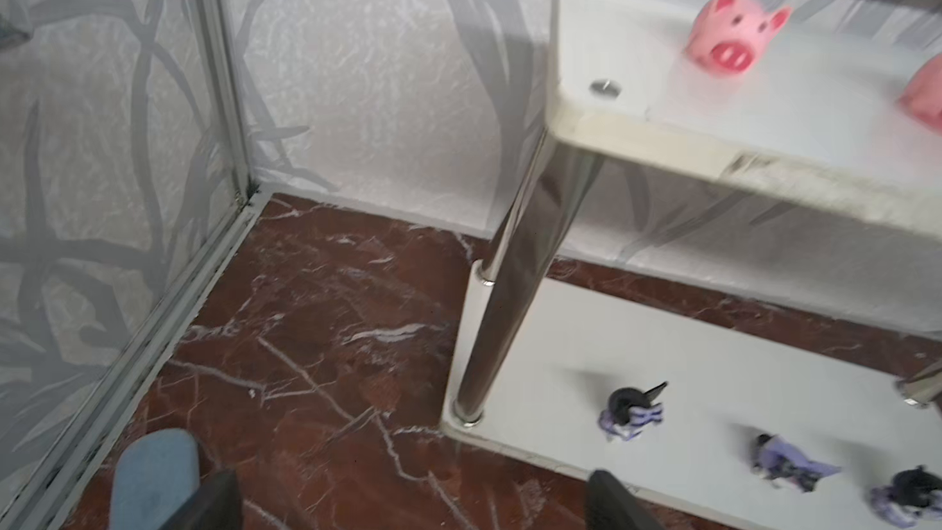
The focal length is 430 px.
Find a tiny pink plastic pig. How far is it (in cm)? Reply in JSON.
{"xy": [735, 30], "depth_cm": 20.0}
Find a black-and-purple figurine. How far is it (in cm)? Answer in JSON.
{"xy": [632, 412], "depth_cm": 34.8}
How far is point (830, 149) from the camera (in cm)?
17.1
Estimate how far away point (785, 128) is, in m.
0.179
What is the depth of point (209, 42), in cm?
51.9
